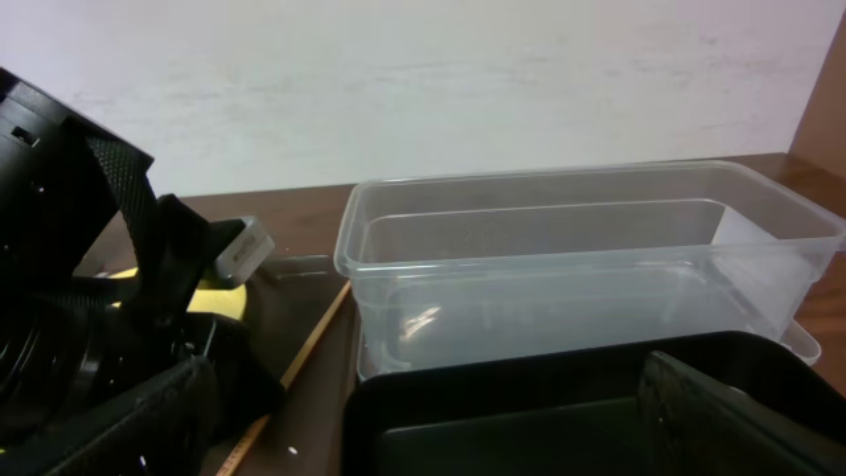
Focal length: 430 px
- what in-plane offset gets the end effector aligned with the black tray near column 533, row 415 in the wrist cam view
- 2.8 inches to the right, 5.7 inches down
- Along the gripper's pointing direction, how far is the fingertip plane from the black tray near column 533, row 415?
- 5.0 inches
